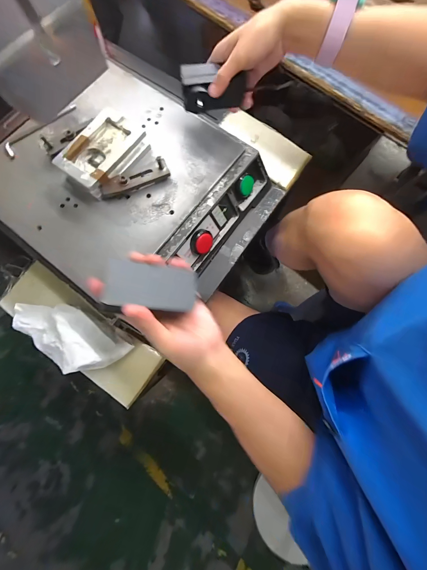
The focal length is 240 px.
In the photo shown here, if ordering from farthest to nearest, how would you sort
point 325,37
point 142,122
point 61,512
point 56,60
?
1. point 61,512
2. point 142,122
3. point 325,37
4. point 56,60

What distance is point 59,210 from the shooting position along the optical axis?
38.6 cm

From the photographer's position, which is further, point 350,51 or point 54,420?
point 54,420

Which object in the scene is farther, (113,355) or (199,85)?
(113,355)

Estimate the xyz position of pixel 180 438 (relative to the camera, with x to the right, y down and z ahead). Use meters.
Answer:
(-0.131, 0.608, 1.059)

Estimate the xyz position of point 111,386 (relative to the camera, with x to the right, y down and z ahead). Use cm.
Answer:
(-16.6, 16.0, 42.0)

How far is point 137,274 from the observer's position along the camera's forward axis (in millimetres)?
249

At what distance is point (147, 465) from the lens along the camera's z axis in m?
1.03

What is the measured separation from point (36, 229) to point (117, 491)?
3.435 feet

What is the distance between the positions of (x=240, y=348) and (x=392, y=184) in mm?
1280

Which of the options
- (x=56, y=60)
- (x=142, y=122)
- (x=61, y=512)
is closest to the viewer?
(x=56, y=60)

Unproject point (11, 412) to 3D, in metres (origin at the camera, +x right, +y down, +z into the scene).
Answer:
(-0.778, 0.474, 1.004)

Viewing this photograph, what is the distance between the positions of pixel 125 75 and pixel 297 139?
2.550 ft

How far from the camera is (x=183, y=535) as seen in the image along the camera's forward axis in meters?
0.95

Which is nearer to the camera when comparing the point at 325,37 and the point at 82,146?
the point at 325,37

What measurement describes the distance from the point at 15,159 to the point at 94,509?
45.48 inches

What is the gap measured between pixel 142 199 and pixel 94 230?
0.09 metres

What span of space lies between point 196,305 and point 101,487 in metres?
1.06

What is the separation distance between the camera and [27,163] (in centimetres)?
39.7

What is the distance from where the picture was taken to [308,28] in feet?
0.89

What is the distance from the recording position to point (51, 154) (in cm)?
38.3

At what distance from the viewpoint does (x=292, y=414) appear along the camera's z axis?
0.34 meters

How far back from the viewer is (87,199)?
392 mm
